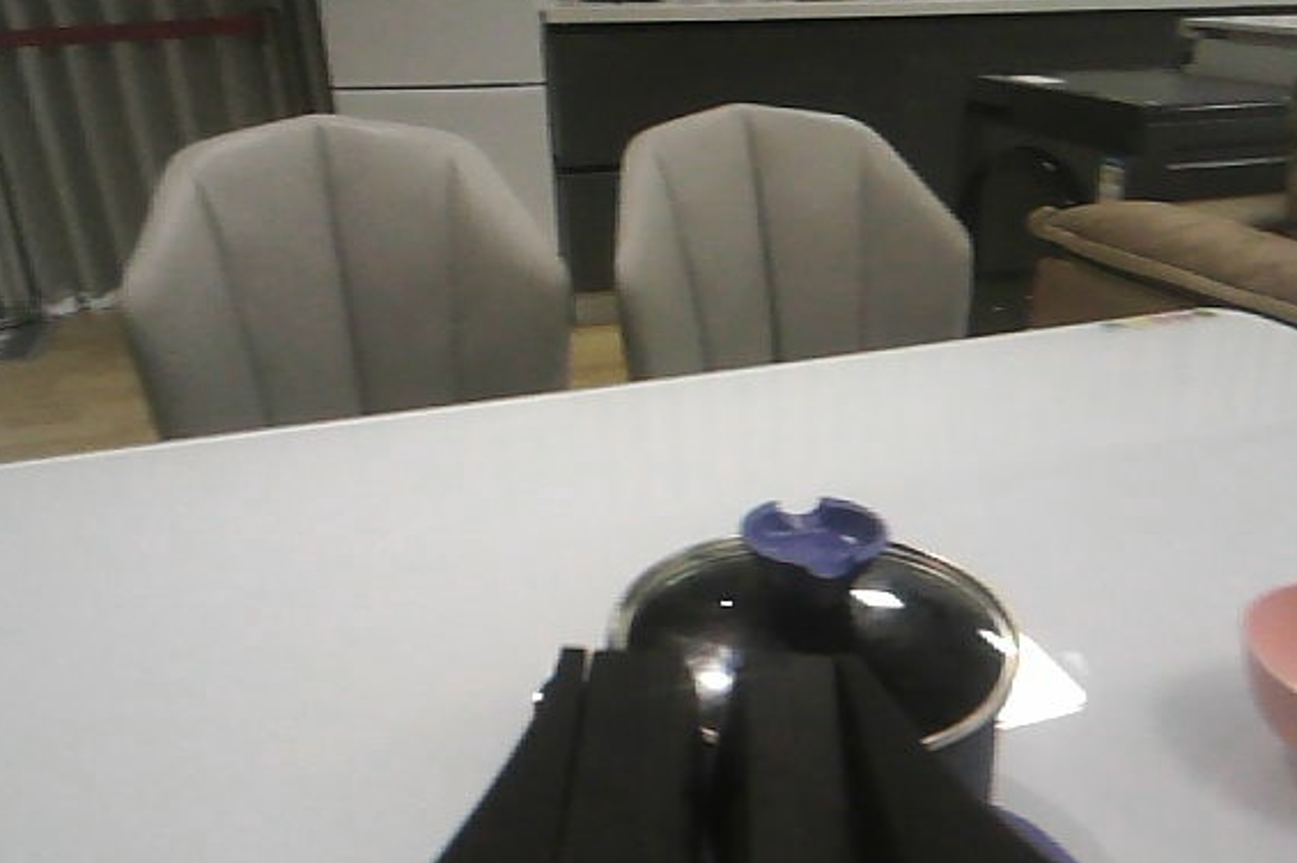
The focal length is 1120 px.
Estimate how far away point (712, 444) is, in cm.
87.6
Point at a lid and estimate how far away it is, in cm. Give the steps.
Location: (816, 584)
Opposite edges: (618, 606), (1016, 631)
Apparent size = √((1016 − 618)² + (631 − 606)²) = 399 px
True size ≈ 17.0 cm
Depth = focal length × true size / apparent size = 1120 × 17.0 / 399 = 47.7 cm
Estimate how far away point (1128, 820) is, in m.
0.50
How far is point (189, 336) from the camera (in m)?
1.22
